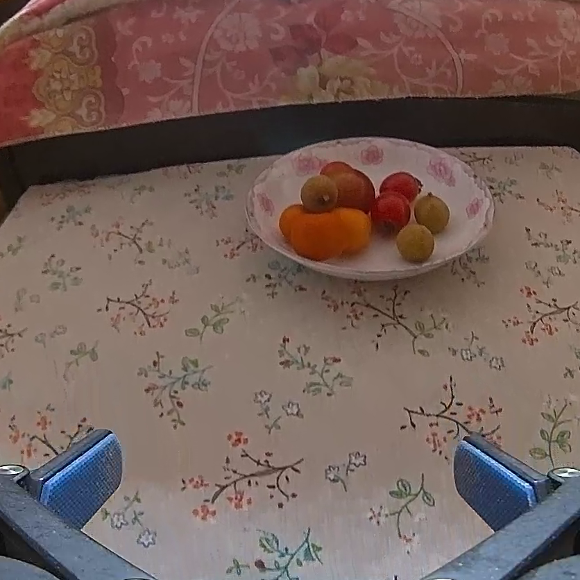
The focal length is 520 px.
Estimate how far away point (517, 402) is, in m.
0.272
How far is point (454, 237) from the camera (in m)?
0.359
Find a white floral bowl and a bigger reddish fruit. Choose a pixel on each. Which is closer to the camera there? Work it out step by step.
White floral bowl: pixel (379, 157), depth ≈ 42.9 cm
Bigger reddish fruit: pixel (390, 209), depth ≈ 36.0 cm
Depths: 36.0 < 42.9
Closer to the camera: bigger reddish fruit
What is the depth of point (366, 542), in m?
0.226
